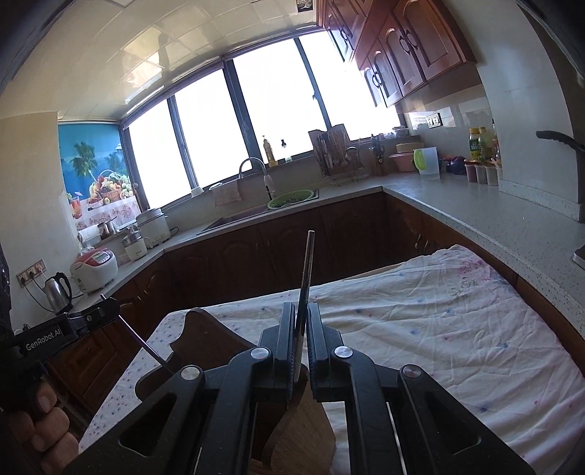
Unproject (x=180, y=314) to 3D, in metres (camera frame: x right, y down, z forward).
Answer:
(-0.309, 0.168, 0.525)

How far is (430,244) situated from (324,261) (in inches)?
27.23

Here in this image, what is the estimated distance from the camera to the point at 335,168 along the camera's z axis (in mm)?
1417

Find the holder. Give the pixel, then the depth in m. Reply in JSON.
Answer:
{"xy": [295, 431], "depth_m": 0.098}

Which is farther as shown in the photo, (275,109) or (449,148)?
(275,109)

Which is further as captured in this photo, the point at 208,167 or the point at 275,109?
the point at 208,167

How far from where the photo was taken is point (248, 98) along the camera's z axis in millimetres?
1608

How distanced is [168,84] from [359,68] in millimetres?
1787

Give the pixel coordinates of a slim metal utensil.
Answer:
(305, 277)

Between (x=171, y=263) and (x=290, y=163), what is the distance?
1.13 meters

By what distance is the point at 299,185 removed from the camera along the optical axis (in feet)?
5.39

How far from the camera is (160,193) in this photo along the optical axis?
77.47 inches

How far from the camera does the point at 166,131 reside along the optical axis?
172.6 centimetres

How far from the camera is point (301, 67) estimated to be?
1463 millimetres

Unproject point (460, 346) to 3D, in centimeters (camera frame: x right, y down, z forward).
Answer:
(21.4, 12.6, 21.9)

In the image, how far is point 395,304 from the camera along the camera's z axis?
0.34 meters

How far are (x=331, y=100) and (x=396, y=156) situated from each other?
0.77 metres

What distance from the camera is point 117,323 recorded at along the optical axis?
0.84 m

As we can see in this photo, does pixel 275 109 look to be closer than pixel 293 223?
No
